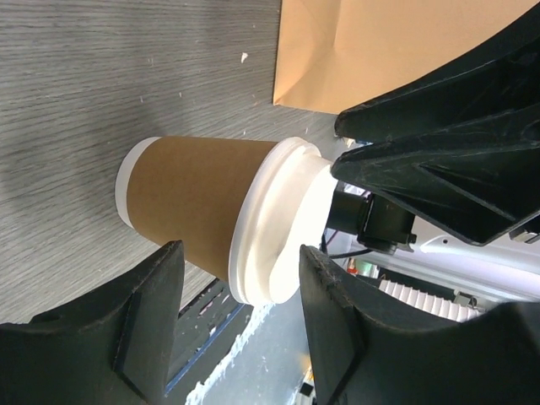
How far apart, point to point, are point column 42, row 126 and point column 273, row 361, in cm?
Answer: Approximately 51.8 cm.
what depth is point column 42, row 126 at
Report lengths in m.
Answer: Approximately 0.157 m.
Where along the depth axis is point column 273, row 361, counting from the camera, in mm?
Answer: Approximately 575 mm.
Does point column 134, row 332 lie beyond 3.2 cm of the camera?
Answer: Yes.
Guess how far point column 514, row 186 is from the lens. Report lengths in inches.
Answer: Approximately 6.4 in.
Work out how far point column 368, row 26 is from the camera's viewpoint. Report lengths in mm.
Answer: Approximately 301 mm.
